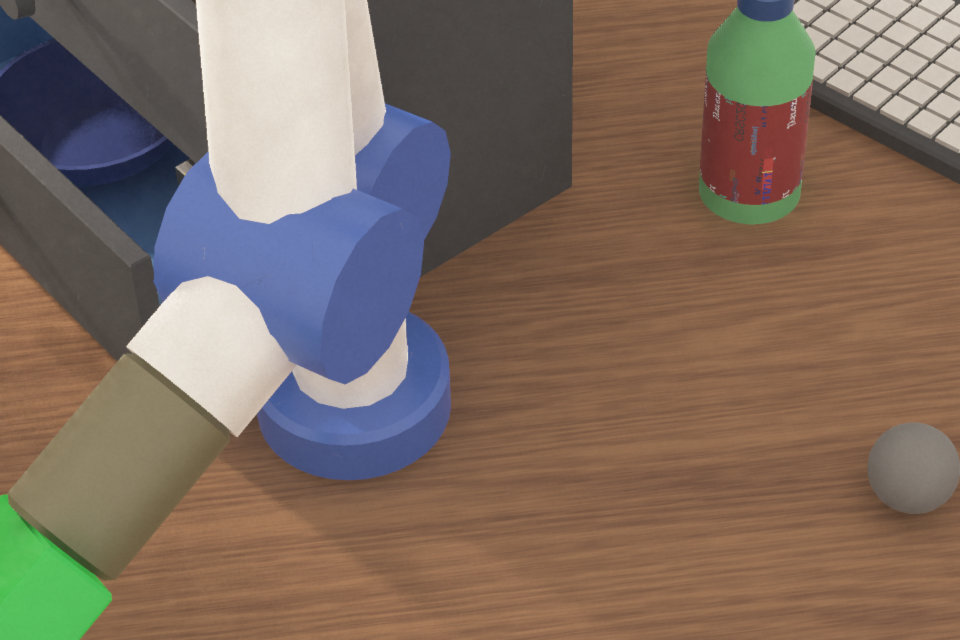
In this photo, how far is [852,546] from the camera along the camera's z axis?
1.12 m

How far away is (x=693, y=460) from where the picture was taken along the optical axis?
1.16 metres

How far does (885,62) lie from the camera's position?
134.6 cm

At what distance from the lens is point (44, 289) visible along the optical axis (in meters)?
1.25

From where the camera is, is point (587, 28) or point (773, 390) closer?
point (773, 390)

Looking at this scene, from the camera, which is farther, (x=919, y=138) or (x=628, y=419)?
(x=919, y=138)

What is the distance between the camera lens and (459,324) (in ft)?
4.03

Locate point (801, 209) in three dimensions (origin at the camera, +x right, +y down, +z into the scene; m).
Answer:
(0.181, -0.062, 1.284)

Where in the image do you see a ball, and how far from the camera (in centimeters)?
(913, 468), 109.9 centimeters

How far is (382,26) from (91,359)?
0.823 ft

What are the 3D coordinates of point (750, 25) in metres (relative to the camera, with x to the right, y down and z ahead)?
(0.142, -0.155, 1.196)

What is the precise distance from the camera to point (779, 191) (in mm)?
1262

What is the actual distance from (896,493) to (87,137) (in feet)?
1.69

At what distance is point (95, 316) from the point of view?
1193mm

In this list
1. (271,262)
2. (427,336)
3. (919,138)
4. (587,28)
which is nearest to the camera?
(271,262)

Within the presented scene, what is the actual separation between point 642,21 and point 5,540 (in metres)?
0.63

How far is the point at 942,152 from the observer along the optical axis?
1.29m

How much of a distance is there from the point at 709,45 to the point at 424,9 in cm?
17.8
